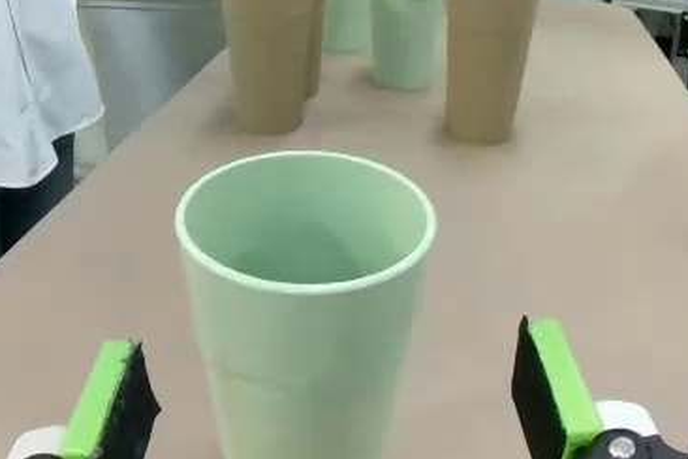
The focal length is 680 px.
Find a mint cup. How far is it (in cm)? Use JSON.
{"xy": [305, 243], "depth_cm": 27.6}
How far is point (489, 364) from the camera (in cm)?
37.0
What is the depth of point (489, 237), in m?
0.485
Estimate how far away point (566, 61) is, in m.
0.820
